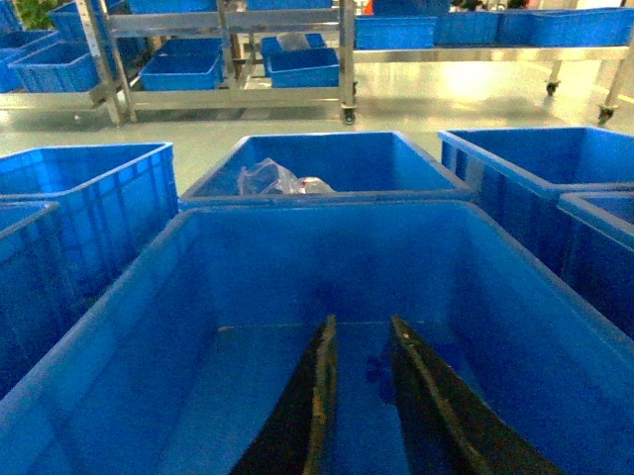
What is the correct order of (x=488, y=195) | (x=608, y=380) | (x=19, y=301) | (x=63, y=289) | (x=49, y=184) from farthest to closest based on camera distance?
1. (x=49, y=184)
2. (x=488, y=195)
3. (x=63, y=289)
4. (x=19, y=301)
5. (x=608, y=380)

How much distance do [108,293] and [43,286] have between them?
0.238m

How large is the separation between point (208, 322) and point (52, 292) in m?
0.187

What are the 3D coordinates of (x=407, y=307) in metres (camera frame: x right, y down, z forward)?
(0.100, 0.073, 0.487)

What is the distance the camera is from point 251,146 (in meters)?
0.862

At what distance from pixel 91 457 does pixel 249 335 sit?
0.253m

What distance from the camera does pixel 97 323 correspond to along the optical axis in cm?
24.9

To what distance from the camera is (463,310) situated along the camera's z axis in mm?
428

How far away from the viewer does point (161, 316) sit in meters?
0.343

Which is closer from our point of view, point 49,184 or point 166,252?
point 166,252

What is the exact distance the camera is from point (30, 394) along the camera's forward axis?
0.635 ft

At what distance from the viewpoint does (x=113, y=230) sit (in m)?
0.633

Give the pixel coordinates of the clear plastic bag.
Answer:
(277,179)

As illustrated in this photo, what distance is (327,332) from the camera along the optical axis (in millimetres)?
93

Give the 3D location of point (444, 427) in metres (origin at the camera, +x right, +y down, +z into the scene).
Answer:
(0.020, 0.031, 0.067)

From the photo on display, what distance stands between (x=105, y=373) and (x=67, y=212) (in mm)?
355

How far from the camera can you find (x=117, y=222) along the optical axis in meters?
0.644

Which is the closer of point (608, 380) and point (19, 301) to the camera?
point (608, 380)
